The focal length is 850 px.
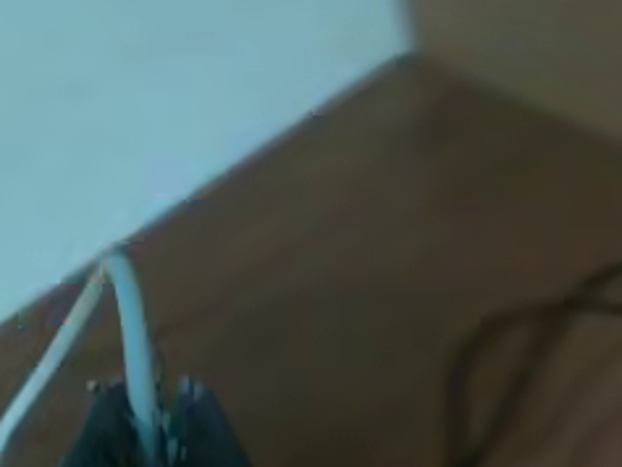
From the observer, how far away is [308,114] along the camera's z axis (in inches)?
28.14

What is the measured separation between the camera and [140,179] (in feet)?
2.077

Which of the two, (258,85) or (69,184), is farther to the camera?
(258,85)

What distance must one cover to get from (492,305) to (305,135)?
0.220 meters

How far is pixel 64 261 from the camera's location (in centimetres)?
61.8

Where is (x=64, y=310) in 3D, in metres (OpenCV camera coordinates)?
(-0.177, 0.056, 0.595)

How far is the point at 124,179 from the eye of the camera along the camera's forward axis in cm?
62.3

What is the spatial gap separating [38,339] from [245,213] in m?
0.178

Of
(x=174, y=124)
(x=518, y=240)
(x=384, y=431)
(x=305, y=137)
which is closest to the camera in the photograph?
(x=384, y=431)

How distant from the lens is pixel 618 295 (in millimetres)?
542

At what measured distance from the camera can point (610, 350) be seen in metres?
0.517

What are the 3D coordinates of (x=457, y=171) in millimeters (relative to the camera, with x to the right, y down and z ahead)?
(100, -45, 638)

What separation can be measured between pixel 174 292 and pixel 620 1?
337mm

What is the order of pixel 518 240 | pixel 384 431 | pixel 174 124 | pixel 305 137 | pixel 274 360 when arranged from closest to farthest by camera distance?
pixel 384 431 → pixel 274 360 → pixel 518 240 → pixel 174 124 → pixel 305 137

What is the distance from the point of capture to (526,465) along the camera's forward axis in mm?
475

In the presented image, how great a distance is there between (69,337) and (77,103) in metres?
0.160

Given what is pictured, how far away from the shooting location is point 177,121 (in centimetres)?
63.1

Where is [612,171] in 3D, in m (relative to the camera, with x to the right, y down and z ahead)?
(0.195, -0.043, 0.614)

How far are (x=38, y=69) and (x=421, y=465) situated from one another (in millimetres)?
330

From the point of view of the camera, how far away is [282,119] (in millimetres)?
704

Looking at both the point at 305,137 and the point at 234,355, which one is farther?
the point at 305,137

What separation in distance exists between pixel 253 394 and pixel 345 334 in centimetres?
6.9

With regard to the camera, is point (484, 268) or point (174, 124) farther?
point (174, 124)
